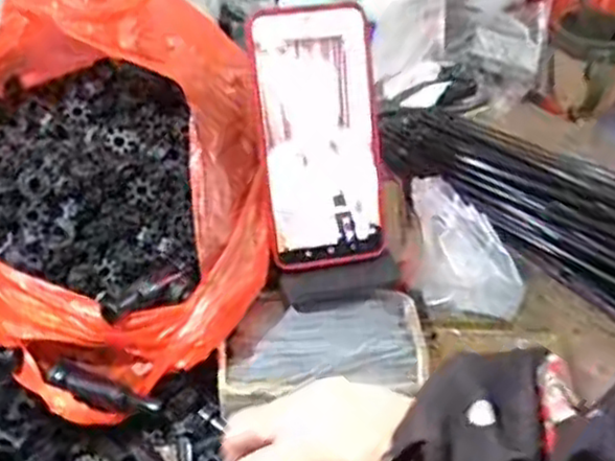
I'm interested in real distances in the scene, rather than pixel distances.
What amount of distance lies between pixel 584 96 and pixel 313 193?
0.466 metres

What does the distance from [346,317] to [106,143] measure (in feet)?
0.655

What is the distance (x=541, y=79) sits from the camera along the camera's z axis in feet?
2.728

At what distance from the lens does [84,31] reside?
469 mm

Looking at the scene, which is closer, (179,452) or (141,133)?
(179,452)

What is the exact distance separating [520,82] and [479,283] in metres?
0.351

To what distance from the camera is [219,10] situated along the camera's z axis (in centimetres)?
72.7

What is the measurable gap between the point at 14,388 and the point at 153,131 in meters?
0.198

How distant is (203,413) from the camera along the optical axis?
457 millimetres

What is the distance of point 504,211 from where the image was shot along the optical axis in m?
0.596

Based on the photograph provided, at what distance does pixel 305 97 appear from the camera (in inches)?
18.82

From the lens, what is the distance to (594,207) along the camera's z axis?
604 millimetres

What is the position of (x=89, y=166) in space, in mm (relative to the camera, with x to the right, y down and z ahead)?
(-142, -41, 482)

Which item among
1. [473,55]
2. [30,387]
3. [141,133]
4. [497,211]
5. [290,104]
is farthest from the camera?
[473,55]

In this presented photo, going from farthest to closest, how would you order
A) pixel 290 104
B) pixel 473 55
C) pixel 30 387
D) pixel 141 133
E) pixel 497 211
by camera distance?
pixel 473 55
pixel 497 211
pixel 141 133
pixel 290 104
pixel 30 387

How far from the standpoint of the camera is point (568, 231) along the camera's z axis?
0.585 metres

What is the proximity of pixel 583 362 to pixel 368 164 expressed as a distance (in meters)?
0.201

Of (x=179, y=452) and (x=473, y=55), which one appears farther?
(x=473, y=55)

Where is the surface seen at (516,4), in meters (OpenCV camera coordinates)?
(0.230, -0.250, 0.852)

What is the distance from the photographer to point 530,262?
590 millimetres

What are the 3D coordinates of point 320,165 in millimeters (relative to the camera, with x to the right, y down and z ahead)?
(8, -42, 487)

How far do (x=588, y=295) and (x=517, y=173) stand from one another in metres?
0.125
